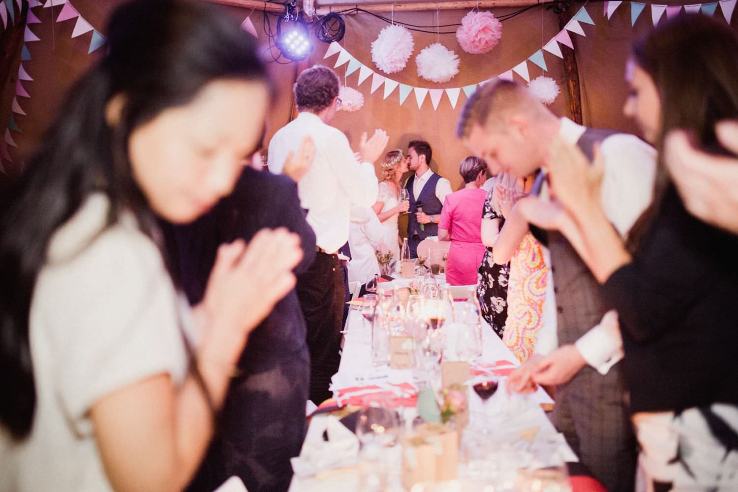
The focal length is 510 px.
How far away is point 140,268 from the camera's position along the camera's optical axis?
73 centimetres

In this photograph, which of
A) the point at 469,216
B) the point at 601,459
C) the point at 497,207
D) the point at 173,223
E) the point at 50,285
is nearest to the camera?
the point at 50,285

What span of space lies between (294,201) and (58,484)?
98 cm

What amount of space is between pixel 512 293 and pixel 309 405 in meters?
1.12

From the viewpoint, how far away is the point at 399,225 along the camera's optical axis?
6.12 metres

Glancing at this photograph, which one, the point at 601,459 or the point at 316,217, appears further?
the point at 316,217

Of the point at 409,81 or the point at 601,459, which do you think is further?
the point at 409,81

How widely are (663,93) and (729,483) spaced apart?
784mm

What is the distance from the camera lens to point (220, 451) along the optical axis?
57.2 inches

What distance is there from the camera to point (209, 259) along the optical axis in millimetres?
1397

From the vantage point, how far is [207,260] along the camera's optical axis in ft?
4.58

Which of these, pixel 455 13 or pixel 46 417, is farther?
pixel 455 13

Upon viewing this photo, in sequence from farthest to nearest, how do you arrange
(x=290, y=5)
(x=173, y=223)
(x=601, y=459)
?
1. (x=290, y=5)
2. (x=601, y=459)
3. (x=173, y=223)

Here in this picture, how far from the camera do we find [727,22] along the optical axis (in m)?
4.87

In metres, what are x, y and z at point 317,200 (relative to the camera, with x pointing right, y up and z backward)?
(-0.30, 0.26, -2.95)

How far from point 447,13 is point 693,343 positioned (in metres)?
5.47

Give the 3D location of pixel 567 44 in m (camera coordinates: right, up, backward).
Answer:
(2.07, 2.10, -5.31)

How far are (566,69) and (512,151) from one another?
4.67m

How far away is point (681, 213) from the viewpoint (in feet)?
3.37

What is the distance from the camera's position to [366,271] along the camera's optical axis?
4.20 metres

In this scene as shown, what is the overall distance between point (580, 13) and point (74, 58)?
4777 mm

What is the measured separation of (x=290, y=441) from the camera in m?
1.53

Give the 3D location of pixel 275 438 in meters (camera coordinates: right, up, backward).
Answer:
(-0.27, -0.56, -1.50)
